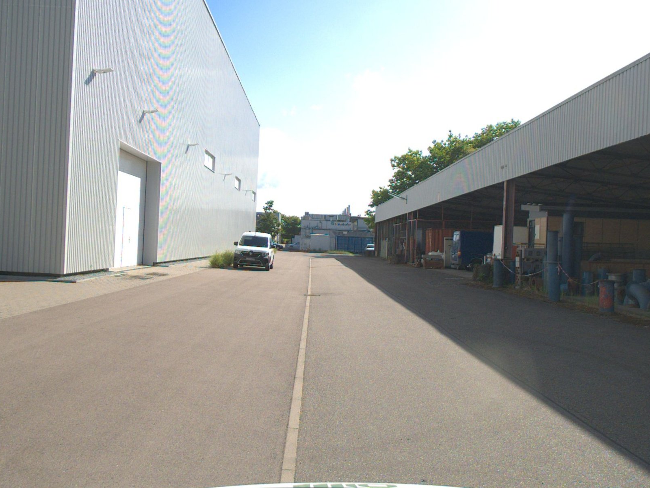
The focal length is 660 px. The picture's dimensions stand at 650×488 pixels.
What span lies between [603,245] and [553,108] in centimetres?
819

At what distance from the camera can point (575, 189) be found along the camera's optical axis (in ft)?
128

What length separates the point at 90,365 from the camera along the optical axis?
7.32 m

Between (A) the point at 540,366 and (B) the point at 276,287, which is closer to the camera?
(A) the point at 540,366

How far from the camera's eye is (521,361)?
8958 mm

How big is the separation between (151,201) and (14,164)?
1103 cm

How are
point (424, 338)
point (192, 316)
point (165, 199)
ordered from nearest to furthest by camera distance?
point (424, 338), point (192, 316), point (165, 199)

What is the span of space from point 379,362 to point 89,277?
13208mm

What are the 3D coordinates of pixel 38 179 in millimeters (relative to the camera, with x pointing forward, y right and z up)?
(18095, -7980, 1698)

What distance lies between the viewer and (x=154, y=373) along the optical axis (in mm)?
7156

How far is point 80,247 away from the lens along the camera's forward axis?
19211 mm

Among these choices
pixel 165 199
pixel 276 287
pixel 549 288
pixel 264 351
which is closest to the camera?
pixel 264 351

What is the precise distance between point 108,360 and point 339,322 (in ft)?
18.9

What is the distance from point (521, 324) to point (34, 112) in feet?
45.6

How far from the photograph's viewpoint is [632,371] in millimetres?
8310

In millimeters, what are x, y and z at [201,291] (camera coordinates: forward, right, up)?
(18049, -3420, -1248)

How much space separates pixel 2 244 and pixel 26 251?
0.68m

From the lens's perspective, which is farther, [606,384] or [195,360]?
[195,360]

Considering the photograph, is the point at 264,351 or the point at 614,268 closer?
the point at 264,351

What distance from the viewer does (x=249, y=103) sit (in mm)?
64621

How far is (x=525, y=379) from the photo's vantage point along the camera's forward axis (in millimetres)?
7575

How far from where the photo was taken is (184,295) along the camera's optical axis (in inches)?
647

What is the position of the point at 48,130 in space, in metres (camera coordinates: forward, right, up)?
(18.08, -7.70, 3.01)
